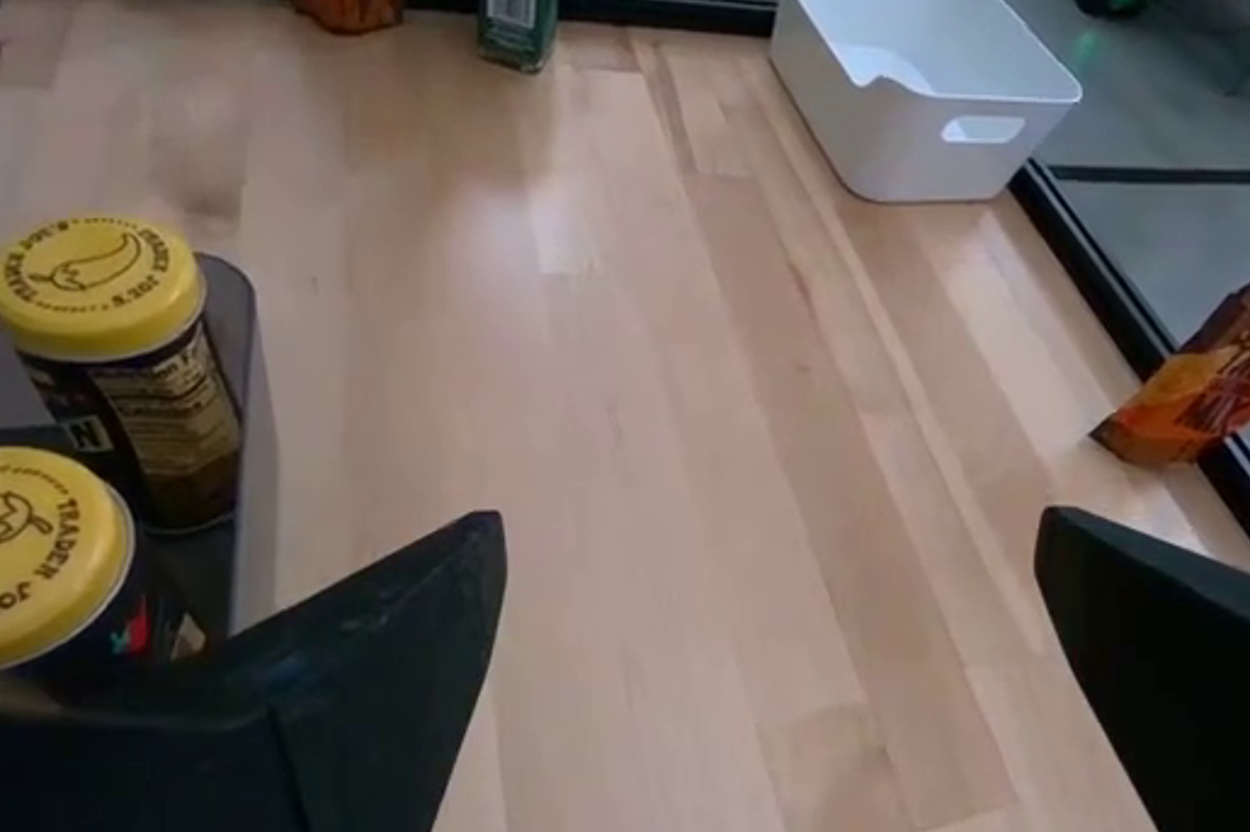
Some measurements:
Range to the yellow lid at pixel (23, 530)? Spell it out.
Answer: Seventeen centimetres
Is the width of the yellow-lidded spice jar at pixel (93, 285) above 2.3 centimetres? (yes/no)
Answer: Yes
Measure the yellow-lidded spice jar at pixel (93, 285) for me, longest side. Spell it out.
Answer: Eleven centimetres
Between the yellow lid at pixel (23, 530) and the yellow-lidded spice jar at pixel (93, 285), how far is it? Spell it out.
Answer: Seven centimetres
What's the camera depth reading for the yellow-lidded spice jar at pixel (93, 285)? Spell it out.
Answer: Twenty-one centimetres
